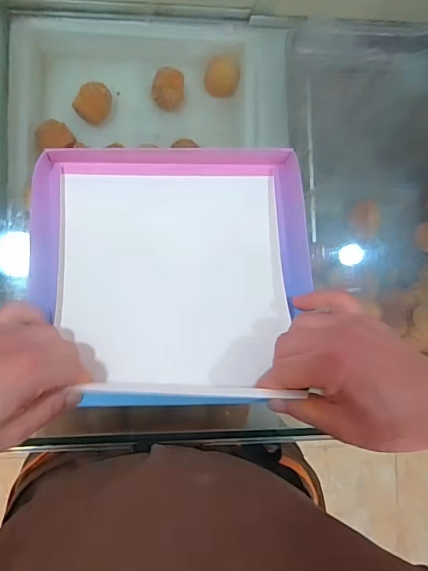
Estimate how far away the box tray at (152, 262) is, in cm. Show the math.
Endpoints: (27, 276), (311, 276)
Real span ≈ 26.4 cm
Span in pixels = 311 − 27 = 284 px
Focal length ≈ 430 px
Depth = focal length × real span ÷ span in pixels = 430 × 26.4 ÷ 284 = 40.0 cm
